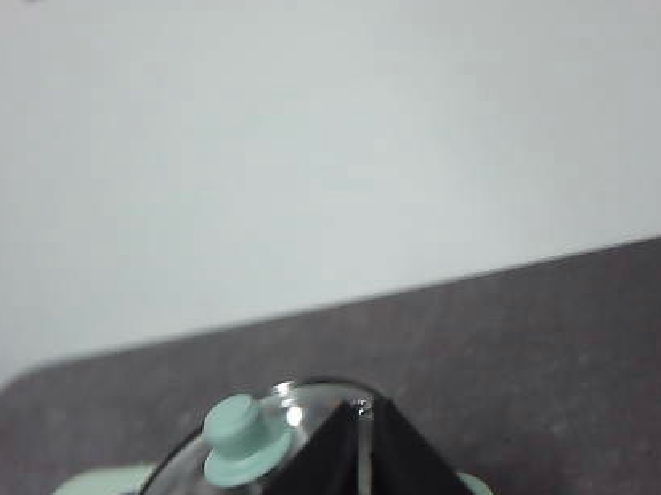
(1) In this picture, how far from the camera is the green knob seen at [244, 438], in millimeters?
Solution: 361 millimeters
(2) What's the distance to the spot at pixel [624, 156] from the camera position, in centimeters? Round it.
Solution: 72 centimeters
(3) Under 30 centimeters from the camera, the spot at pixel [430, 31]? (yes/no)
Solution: no
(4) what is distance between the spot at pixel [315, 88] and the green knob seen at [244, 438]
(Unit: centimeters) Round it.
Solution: 51 centimeters
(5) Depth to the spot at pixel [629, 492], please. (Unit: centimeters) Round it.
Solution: 46 centimeters
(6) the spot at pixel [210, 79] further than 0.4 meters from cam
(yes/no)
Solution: yes
